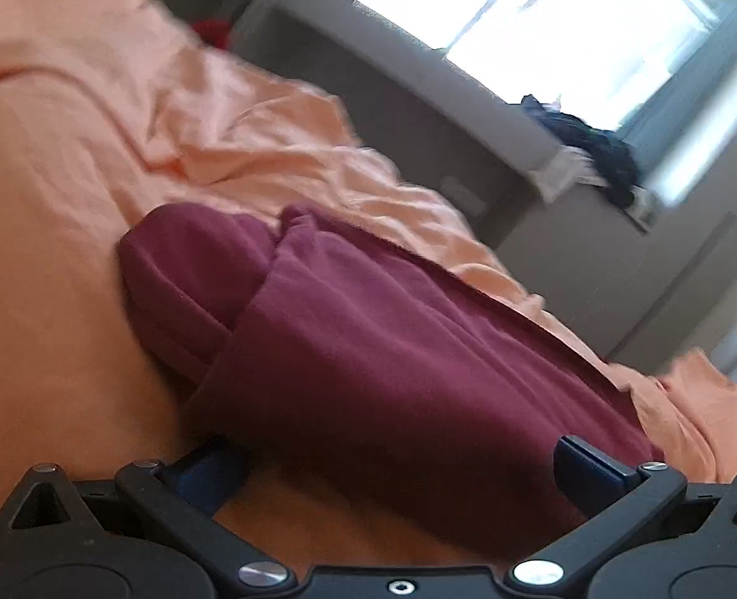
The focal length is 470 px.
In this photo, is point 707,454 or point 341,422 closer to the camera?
point 341,422

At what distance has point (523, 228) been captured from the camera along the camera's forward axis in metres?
1.81

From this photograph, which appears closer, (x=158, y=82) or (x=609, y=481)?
(x=609, y=481)

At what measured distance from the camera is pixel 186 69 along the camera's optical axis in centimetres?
61.0

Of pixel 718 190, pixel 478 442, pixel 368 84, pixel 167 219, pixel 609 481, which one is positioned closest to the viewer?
pixel 609 481

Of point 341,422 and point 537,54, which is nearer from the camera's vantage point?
point 341,422

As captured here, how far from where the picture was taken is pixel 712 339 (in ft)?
5.61

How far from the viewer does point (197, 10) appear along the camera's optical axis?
1971 millimetres

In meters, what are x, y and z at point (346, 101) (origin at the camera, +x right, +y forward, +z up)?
(-0.124, 2.215, 0.992)

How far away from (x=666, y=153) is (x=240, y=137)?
2.26 m

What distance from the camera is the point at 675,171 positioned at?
1805 millimetres

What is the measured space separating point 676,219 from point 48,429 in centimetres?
216.3

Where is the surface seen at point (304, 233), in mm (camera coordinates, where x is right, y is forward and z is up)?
(-34, 246, 35)

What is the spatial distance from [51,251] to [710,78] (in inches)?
109.85

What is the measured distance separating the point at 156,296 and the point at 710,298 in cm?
233.0

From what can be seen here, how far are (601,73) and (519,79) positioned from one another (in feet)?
1.59

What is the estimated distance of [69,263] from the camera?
5.18 inches

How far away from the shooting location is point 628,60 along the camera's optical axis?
2.13 metres

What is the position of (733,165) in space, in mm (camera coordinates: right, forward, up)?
(1603, 1571, 636)

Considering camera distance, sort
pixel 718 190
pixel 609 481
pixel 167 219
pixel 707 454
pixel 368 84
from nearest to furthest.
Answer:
pixel 609 481 < pixel 167 219 < pixel 707 454 < pixel 718 190 < pixel 368 84

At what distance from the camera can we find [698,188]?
64.46 inches

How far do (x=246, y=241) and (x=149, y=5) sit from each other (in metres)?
0.84

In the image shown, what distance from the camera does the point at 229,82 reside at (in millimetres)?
654
